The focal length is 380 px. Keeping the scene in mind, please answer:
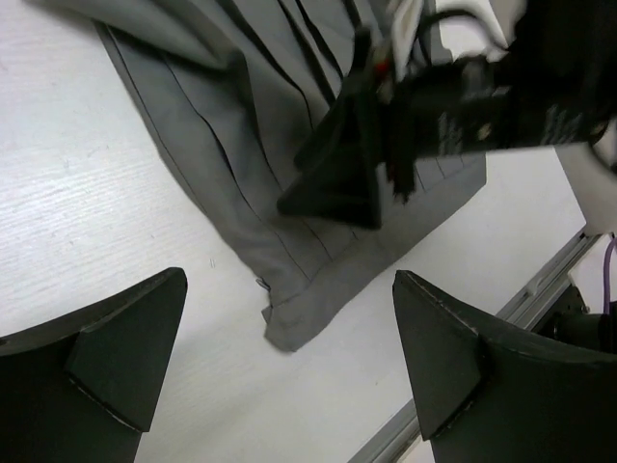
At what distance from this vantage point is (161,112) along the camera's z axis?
0.277m

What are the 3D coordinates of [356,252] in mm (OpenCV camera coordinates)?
(53, 18, 369)

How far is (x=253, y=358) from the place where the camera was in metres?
0.294

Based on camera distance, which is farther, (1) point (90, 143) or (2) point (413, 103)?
(1) point (90, 143)

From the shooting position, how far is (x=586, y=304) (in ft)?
1.952

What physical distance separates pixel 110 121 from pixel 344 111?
0.571ft

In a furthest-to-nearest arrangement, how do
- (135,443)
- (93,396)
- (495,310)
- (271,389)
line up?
(495,310) > (271,389) > (135,443) > (93,396)

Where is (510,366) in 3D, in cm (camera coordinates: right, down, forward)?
(3.6, 2.3, 6.5)

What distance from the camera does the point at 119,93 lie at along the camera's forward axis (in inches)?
11.12

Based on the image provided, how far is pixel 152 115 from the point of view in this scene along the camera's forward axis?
278 millimetres

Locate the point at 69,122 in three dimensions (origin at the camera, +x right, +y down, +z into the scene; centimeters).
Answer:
(-16.2, -7.7, 26.0)

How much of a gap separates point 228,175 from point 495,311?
0.374 meters

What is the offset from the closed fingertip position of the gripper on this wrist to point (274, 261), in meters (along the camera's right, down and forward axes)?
(-0.018, 0.007, 0.169)

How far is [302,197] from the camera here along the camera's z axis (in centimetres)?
28.1

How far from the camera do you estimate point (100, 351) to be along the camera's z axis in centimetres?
8.9

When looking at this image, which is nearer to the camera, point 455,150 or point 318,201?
point 455,150

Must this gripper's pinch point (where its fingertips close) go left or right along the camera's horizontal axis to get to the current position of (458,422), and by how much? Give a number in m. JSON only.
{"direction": "right", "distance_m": 0.042}

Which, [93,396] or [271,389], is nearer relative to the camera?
[93,396]

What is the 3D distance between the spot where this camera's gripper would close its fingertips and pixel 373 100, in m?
0.119

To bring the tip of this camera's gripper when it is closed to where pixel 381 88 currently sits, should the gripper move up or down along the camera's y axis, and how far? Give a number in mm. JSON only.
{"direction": "up", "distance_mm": 99}

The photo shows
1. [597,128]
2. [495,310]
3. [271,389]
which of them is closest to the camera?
[597,128]

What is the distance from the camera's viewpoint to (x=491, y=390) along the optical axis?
0.237 ft

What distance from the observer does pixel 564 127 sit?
0.210 m

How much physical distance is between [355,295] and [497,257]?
0.257 meters

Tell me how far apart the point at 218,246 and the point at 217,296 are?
1.55 inches

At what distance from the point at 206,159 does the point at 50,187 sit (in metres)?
0.108

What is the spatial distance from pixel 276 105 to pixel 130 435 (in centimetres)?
28.1
